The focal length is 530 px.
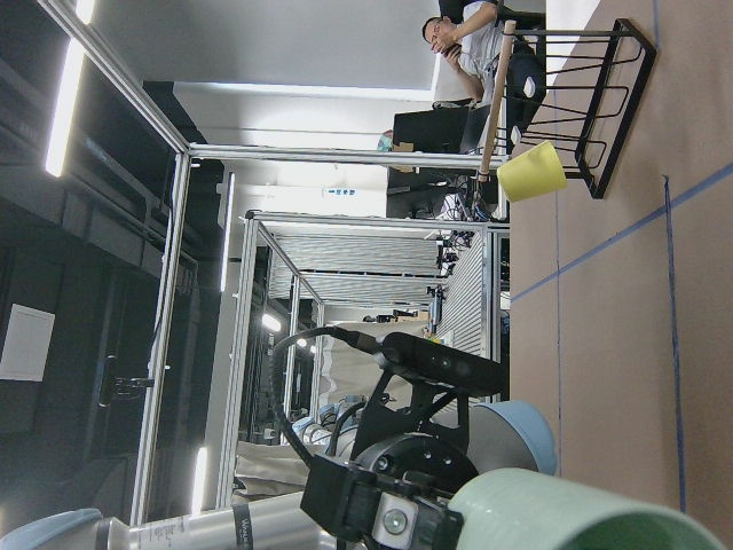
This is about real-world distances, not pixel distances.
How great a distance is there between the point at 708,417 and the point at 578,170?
0.508 m

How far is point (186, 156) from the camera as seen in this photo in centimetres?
150.1

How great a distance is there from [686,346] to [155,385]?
1197 mm

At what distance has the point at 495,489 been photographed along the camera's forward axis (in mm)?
250

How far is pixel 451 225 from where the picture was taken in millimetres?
2085

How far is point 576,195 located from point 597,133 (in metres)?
0.125

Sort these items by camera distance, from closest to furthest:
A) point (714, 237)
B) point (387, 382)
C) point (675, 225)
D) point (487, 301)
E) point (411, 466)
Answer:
1. point (411, 466)
2. point (387, 382)
3. point (714, 237)
4. point (675, 225)
5. point (487, 301)

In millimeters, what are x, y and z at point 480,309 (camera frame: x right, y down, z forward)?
(442, 144, 2082)

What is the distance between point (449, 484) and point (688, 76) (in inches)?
20.76

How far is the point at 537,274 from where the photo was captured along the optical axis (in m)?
1.163

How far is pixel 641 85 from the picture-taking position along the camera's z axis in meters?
0.684

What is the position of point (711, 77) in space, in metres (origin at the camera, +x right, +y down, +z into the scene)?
(0.351, -0.200, 0.537)

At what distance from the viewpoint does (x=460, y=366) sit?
361 millimetres

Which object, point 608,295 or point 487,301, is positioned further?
point 487,301

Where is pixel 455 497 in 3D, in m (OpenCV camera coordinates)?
(0.044, 0.114, 0.269)

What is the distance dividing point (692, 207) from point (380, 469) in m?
0.462

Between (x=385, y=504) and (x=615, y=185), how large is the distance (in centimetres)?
64.7

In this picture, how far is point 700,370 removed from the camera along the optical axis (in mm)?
539

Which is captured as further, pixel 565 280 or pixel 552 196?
pixel 552 196

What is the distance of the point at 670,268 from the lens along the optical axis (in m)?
0.605

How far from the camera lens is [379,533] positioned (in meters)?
0.276

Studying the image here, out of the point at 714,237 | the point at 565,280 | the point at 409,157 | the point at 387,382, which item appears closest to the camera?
the point at 387,382

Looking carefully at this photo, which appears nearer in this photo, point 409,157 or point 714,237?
point 714,237
